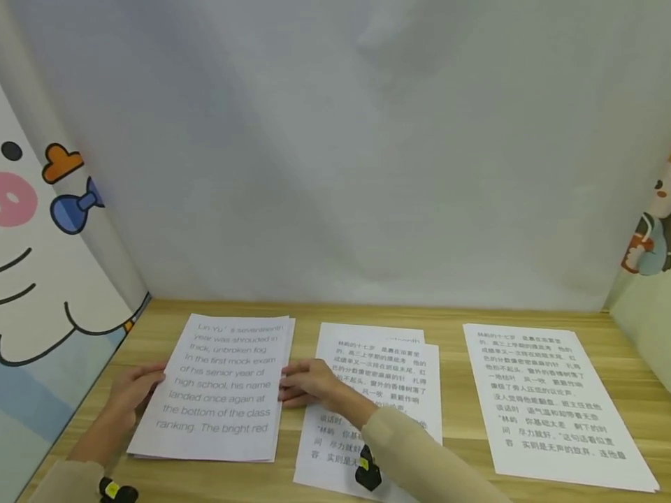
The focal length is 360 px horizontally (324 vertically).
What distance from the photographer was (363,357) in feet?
2.233

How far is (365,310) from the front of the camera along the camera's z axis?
76.6cm

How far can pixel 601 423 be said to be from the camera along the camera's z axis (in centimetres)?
57.6

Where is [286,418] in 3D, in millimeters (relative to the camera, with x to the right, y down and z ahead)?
(-79, 302, 579)

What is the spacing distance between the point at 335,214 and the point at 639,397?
0.623m

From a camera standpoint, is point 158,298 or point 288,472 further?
point 158,298

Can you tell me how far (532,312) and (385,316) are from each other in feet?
1.067

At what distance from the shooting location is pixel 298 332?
73.0 cm

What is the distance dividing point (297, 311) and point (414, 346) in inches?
9.96

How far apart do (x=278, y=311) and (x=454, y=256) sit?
1.256ft

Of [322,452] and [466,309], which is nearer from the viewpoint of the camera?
[322,452]

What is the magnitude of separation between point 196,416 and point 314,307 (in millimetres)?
312

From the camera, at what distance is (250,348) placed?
697 millimetres

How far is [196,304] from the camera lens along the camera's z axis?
783 millimetres

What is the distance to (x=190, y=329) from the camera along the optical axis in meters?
0.711

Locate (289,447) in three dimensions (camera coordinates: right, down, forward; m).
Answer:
(-0.071, 0.334, 0.546)

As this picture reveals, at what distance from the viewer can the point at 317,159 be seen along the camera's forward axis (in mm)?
600

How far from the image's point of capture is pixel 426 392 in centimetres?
61.8

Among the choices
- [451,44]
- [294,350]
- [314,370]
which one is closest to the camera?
[451,44]

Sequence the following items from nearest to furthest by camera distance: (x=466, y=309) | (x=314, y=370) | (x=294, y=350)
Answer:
(x=314, y=370) → (x=294, y=350) → (x=466, y=309)

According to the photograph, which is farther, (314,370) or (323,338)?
(323,338)

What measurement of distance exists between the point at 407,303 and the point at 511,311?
0.780 ft

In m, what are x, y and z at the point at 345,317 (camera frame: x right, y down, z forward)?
(0.020, 0.156, 0.764)
